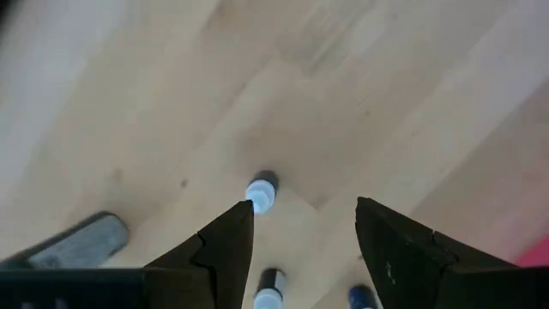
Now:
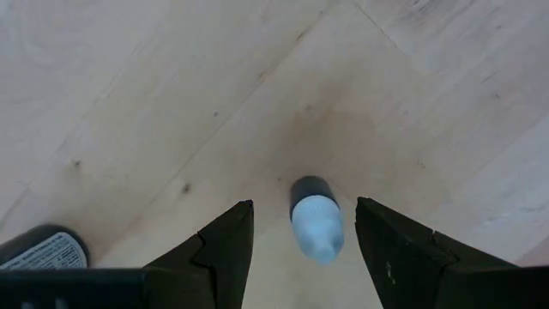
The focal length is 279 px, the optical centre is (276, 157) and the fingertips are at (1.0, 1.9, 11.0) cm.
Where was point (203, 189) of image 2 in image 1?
[196, 183]
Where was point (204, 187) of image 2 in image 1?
[196, 182]
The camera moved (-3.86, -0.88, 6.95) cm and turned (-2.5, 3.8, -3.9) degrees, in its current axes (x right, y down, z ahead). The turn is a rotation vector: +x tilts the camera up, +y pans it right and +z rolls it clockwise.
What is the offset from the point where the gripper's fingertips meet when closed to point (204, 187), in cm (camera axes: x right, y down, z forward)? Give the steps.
In image 1: (196, 182)
Lens distortion: small
With the camera's turn undone = (196, 182) rotated by (2.5, -3.8, 3.9) degrees = (175, 164)
Shift in x = 175 - 204 = -29 px
Pixels from centre = 175 - 276 = -101 px
Depth = (focal length × move right - pixels from centre × move ahead) / shift = (279 × (-3.86) - (-101) × 6.95) / (-29) = (-1076.94 - (-701.95)) / (-29) = -374.99 / (-29) = 12.9 cm
Right of the camera = (x - centre x) × depth / focal length = (204 - 276) × 12.9 / 279 = -3.3 cm
Down from the camera = (y - centre y) × depth / focal length = (187 - 157) × 12.9 / 279 = 1.4 cm
From the fingertips = (right, down, depth) - fingertips = (-3.3, 1.4, 12.9) - (1.0, 1.9, 11.0) = (-4.3, -0.5, 1.9) cm
Between the fingers? no
